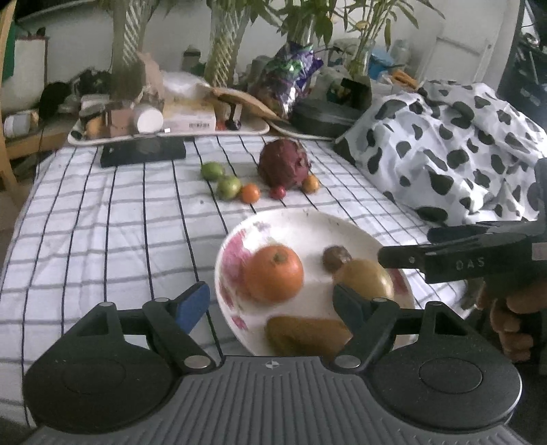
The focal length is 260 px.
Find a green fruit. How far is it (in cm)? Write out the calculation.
Pixel: (211, 170)
Edges: (200, 171), (224, 171)
Size in pixels = 224 − 200 = 24 px
Actual size ≈ 3.4 cm
Depth = focal length × actual size / size in pixels = 260 × 3.4 / 24 = 36.8 cm
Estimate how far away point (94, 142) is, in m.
0.350
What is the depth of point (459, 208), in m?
0.361
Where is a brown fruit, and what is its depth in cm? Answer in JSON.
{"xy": [365, 277], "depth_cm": 20.9}
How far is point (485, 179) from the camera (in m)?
0.452
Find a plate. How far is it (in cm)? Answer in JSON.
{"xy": [306, 230], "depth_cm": 29.6}
